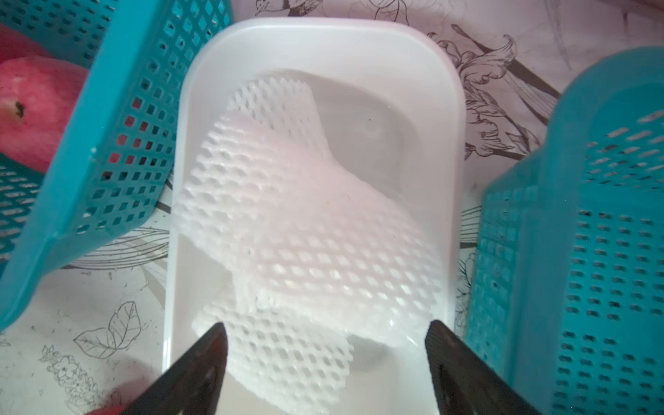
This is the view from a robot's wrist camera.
1. I'm trying to tell which is farther from the camera, the surface at (138, 348) or the surface at (566, 171).
The surface at (138, 348) is the farther one.
2. Estimate how far from the lens the surface at (393, 263) is. Use millimeters.
Looks like 119 mm.
3. How far from the camera would you say the surface at (479, 143) is, in millimeters?
Close to 188 mm.
4. Quick one: depth of the surface at (387, 154), in millimeters?
Its depth is about 189 mm.
5. i need the depth for the surface at (518, 13)
Use millimeters.
The depth is 189 mm.
6. What's the distance between the surface at (400, 113) and the surface at (479, 143), in millimeters?
It comes to 69 mm.
7. How far into the scene is the surface at (400, 113), counting from the camera, in millimeters?
Approximately 181 mm.
